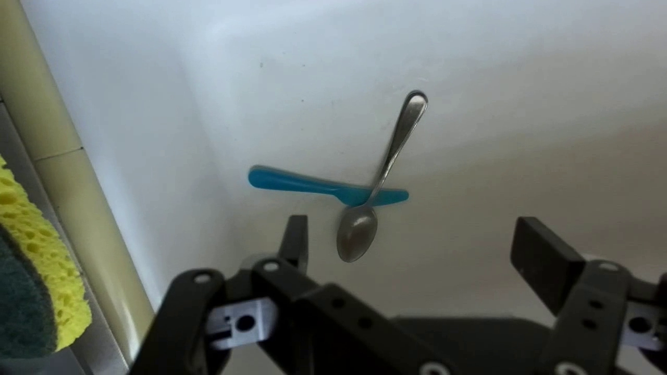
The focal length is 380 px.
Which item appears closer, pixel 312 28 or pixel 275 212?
pixel 312 28

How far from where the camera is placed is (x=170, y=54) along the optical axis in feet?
1.148

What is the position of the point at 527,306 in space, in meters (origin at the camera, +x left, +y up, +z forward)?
(-0.234, -0.144, 0.468)

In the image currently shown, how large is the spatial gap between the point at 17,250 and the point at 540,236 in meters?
0.207

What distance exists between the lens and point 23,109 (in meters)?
0.218

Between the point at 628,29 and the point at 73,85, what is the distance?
0.485 meters

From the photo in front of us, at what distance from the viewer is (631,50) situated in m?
0.386

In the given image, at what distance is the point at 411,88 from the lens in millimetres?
388

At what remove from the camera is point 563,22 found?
14.76 inches

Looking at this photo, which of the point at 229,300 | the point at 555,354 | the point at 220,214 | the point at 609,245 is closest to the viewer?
the point at 555,354

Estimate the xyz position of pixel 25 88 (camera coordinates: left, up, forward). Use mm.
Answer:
(177, 57, 218)

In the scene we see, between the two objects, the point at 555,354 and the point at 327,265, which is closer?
the point at 555,354

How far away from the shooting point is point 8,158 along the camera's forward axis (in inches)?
8.71

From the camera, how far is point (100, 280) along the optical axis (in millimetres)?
250

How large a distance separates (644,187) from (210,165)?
0.481 meters

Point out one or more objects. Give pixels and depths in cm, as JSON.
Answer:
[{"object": "blue utensil", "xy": [292, 181], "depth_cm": 40.4}, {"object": "yellow-green sponge", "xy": [46, 260], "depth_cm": 16.4}]

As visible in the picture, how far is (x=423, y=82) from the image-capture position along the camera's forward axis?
38.6 centimetres

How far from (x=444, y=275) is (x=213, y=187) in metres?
0.282
